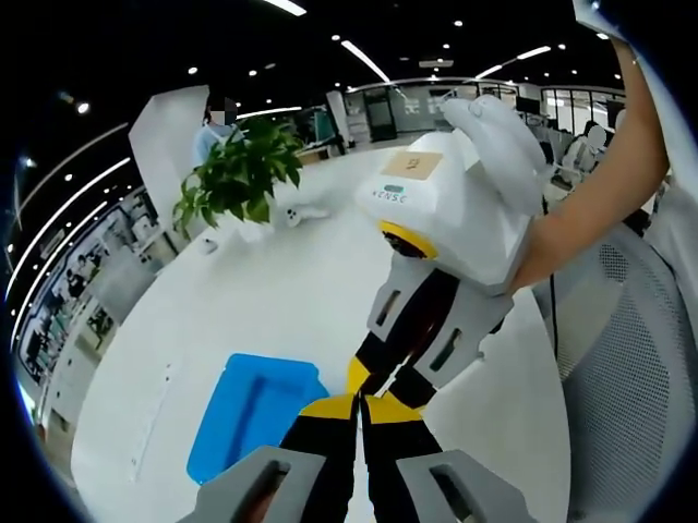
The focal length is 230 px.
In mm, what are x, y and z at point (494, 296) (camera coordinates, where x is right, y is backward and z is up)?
(67, -103, -8)

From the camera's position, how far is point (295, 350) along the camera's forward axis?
0.964 feet

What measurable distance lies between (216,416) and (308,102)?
557.7cm

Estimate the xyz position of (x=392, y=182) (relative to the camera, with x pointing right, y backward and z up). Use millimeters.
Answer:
(11, -81, 37)

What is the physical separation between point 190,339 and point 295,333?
250 mm

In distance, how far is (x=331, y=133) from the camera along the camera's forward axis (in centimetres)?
145.7

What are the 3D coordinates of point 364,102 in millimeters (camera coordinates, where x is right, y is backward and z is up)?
(61, -3971, 3943)

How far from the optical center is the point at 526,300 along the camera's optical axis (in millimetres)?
263

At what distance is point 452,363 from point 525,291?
247 millimetres

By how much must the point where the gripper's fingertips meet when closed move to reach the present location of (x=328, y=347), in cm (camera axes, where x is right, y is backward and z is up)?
(-4.6, -17.2, -2.6)

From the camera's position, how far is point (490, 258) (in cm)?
7.6

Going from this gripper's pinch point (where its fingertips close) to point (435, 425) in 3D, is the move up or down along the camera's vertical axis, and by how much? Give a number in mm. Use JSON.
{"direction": "down", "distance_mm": 81}

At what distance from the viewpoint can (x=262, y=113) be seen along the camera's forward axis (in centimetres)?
365.6

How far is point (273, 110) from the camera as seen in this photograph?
3713 millimetres

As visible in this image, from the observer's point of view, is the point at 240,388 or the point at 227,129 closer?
the point at 240,388

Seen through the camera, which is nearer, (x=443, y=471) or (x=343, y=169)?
(x=443, y=471)

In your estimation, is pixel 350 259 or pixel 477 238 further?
pixel 350 259

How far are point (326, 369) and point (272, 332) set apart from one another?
0.390ft

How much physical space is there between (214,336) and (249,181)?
11.96 inches

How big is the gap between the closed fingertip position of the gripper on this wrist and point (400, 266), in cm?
8.0

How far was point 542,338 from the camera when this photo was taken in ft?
0.702

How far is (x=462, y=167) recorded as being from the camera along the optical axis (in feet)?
0.226

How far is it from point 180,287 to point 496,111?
0.777 meters

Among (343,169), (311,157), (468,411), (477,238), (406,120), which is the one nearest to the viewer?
(477,238)

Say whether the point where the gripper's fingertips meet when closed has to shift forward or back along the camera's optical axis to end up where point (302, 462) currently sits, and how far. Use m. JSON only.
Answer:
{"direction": "back", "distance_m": 0.068}

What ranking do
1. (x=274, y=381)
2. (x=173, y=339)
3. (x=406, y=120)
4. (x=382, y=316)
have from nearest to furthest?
(x=382, y=316) → (x=274, y=381) → (x=173, y=339) → (x=406, y=120)

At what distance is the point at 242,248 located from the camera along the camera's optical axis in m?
0.601
